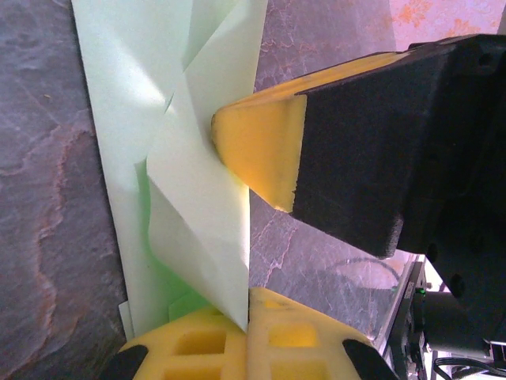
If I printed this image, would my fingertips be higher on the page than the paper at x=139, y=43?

No.

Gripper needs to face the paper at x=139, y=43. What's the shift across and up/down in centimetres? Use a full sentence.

The horizontal and vertical correction to target the paper at x=139, y=43 is 3.3 cm left and 7.1 cm up.

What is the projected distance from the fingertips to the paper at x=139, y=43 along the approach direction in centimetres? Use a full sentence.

Looking down the gripper's axis, the fingertips are behind the paper at x=139, y=43 by 2.8 cm.

